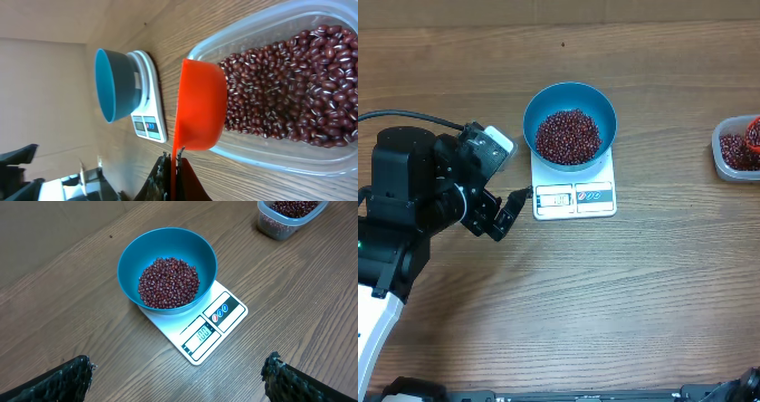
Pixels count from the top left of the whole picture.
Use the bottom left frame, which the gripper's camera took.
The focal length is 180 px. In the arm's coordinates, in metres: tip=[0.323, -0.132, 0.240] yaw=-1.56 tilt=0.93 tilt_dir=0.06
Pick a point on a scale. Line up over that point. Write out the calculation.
Scale: pixel (226, 310)
Going straight down, the gripper lands at: (188, 385)
Gap right in the image ≈ 0.075 m
Gap up in the image ≈ 0.132 m
Image right, in the arm's axes = (cos(yaw), sin(yaw)) = (cos(-1.56), sin(-1.56)) = (0.011, -1.000)
Image up, in the arm's axes = (-sin(yaw), cos(yaw)) = (1.000, 0.011)
Move = gap right * image right + gap up * image up = 0.075 * (0.011, -1.000) + 0.132 * (1.000, 0.011) = (0.133, -0.074) m
New position = tip + move = (0.323, -0.132) + (0.133, -0.074) = (0.456, -0.206) m
Distance to move = sqrt(0.133^2 + (-0.074)^2) = 0.152 m
Already lined up (within 0.02 m)? 0.152 >= 0.02, so no
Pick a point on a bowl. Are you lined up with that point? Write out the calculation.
Bowl: pixel (168, 242)
Going straight down, the gripper lands at: (188, 385)
Gap right in the image ≈ -0.035 m
Gap up in the image ≈ 0.255 m
Image right, in the arm's axes = (cos(yaw), sin(yaw)) = (cos(-1.56), sin(-1.56)) = (0.011, -1.000)
Image up, in the arm's axes = (-sin(yaw), cos(yaw)) = (1.000, 0.011)
Move = gap right * image right + gap up * image up = -0.035 * (0.011, -1.000) + 0.255 * (1.000, 0.011) = (0.255, 0.038) m
New position = tip + move = (0.323, -0.132) + (0.255, 0.038) = (0.578, -0.094) m
Distance to move = sqrt(0.255^2 + 0.038^2) = 0.258 m
Lined up (within 0.02 m)? 0.258 >= 0.02, so no
